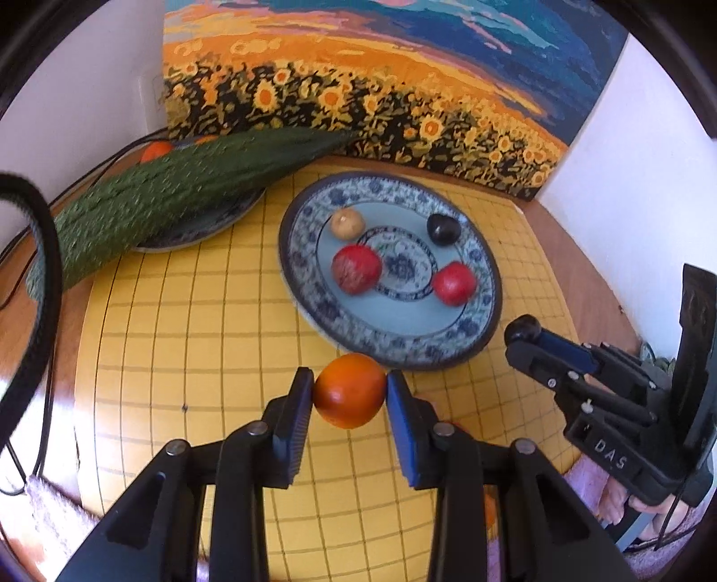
estimated width of the red fruit seen at column 354, row 265: 1.2 inches.
